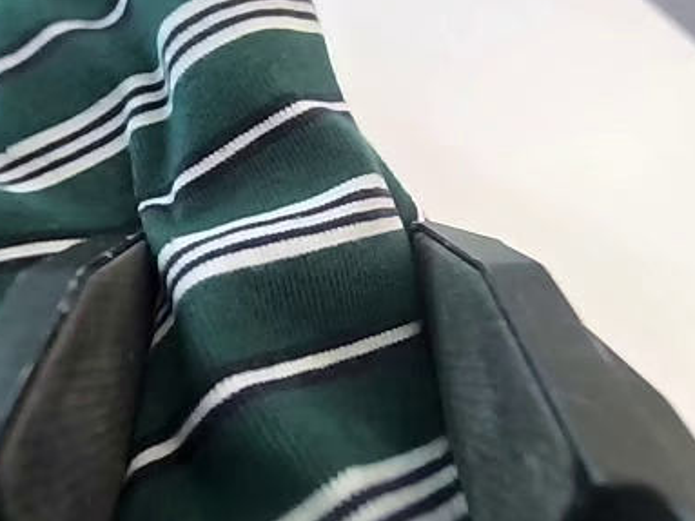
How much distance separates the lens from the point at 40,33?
4.45 inches

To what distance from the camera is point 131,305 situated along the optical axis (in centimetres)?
7.9

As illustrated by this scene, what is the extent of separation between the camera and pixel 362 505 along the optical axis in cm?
7.4

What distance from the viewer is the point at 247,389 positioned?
0.08 meters

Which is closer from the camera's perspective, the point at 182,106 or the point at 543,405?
the point at 543,405

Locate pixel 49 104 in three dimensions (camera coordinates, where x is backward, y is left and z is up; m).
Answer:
(-0.103, 0.060, 0.032)

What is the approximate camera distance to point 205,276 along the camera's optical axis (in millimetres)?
83

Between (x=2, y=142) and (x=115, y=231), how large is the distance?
32mm

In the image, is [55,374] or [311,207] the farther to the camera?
[311,207]

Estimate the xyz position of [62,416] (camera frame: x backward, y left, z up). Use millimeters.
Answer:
(-59, 32, -18)

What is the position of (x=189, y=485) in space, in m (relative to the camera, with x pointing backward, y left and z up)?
(-0.079, 0.023, -0.032)

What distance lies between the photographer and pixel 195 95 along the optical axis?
0.304 ft

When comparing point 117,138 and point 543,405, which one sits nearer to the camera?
point 543,405

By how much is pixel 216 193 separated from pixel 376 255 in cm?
2.9

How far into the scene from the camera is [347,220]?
0.09m

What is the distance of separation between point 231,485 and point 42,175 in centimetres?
6.8

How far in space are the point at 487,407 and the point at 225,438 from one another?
36 millimetres

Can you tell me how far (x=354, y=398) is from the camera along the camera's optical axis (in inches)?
3.25

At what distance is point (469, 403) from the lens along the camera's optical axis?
2.93 inches

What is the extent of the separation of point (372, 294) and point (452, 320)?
13mm

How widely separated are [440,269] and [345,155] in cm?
2.5
